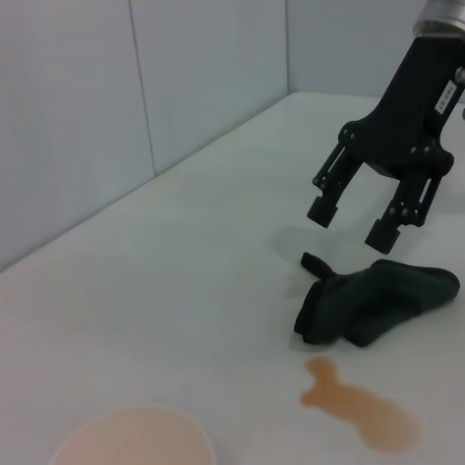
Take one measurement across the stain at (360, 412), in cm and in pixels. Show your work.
Physical span ~ 7.7 cm
Edges: (312, 379), (410, 446)
Apparent span = sqrt((410 - 312)**2 + (446 - 379)**2) = 119 px
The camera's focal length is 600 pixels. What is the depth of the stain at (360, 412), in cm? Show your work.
Depth = focal length * physical span / apparent span = 600 * 7.7 / 119 = 38.8 cm
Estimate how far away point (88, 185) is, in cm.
63.7
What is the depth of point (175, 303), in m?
0.50
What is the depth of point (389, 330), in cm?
45.5
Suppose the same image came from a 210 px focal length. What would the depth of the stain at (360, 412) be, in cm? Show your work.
Depth = focal length * physical span / apparent span = 210 * 7.7 / 119 = 13.6 cm
